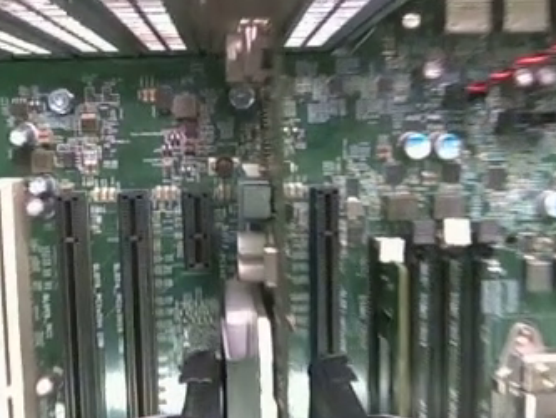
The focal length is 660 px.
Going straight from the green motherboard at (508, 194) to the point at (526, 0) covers 6.2 cm.
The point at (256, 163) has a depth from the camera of 21.4 cm.
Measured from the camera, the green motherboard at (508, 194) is 22.1 cm away.
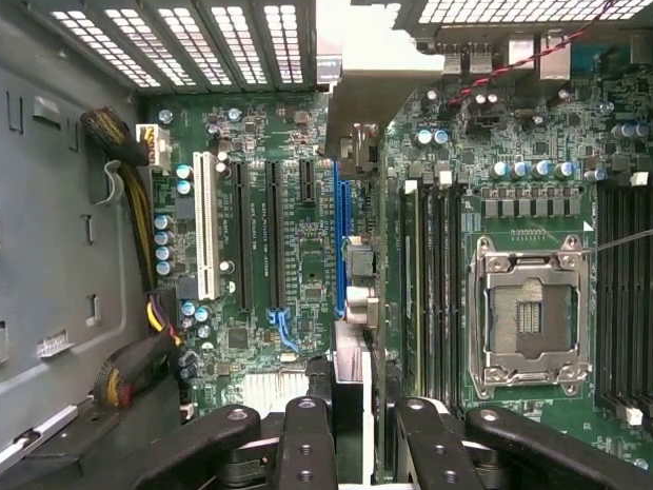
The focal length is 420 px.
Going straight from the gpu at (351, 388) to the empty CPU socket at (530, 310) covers 17.8 cm.
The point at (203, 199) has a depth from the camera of 24.1 cm.
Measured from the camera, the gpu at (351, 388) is 12.5 cm away.
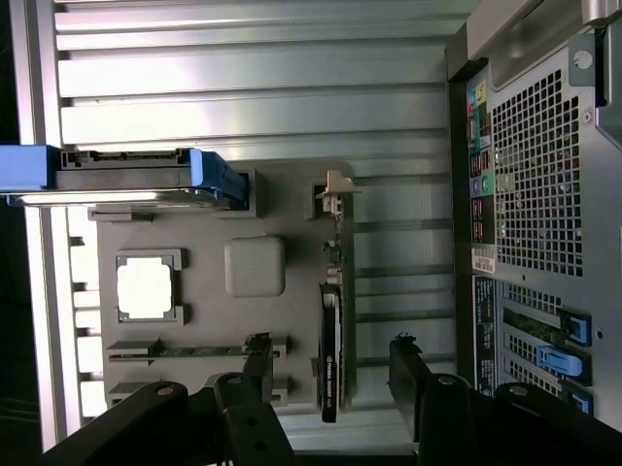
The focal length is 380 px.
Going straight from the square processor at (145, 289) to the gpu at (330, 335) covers 15.9 cm.
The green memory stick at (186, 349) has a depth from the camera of 31.8 cm.
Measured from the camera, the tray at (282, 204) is 32.6 cm away.
